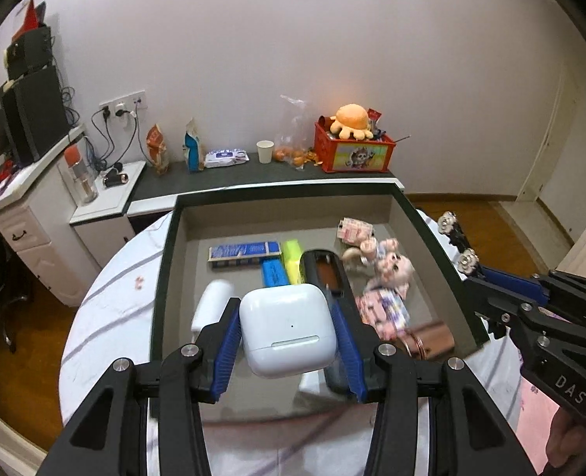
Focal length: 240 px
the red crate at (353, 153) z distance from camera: 95.2 centimetres
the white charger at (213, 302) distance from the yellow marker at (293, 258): 10.1 centimetres
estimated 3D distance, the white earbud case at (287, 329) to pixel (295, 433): 13.2 centimetres
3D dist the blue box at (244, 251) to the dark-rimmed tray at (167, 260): 8.3 centimetres
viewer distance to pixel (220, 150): 103.2 centimetres
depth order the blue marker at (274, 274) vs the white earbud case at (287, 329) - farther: the blue marker
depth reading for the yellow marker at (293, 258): 24.6 centimetres
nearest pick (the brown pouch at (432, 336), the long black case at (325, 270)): the brown pouch
